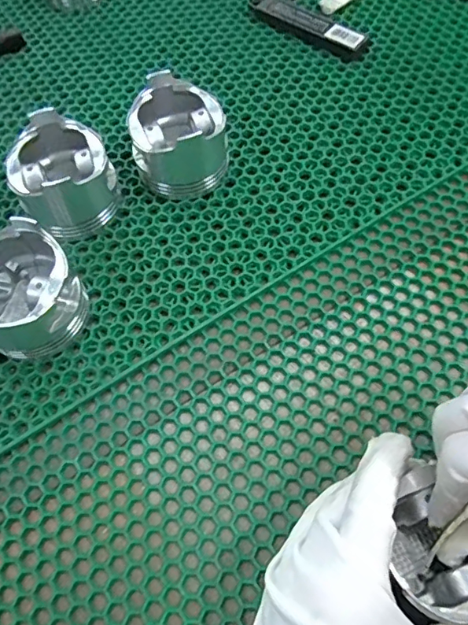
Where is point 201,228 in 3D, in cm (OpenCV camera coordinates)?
(-2.4, -6.2, 37.5)

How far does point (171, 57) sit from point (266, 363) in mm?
322

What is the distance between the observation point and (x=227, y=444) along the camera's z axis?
0.298m

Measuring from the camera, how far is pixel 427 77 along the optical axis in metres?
0.443

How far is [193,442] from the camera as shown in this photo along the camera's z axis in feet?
0.981

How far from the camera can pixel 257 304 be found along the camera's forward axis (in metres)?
0.344

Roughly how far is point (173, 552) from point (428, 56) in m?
0.456

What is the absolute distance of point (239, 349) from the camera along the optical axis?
1.074 feet

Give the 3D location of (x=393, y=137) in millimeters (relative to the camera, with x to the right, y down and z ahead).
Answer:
(130, -142, 411)

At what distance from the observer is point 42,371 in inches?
12.71

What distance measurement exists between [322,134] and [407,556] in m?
0.320

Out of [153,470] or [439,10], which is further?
[439,10]

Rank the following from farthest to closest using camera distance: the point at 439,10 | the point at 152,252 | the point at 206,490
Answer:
1. the point at 439,10
2. the point at 152,252
3. the point at 206,490

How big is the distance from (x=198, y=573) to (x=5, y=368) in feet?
0.591

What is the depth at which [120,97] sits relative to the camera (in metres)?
0.451

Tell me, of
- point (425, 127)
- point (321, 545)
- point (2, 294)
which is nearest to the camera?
point (321, 545)

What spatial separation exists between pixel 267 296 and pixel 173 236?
0.085 metres

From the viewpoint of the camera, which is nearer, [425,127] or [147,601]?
[147,601]

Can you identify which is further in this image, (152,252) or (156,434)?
(152,252)

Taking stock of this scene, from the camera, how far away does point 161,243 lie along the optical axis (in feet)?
1.209

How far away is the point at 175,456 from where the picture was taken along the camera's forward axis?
295 millimetres

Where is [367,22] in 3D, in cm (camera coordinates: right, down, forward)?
(12.6, -27.2, 48.3)

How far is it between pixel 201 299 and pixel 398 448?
168 millimetres
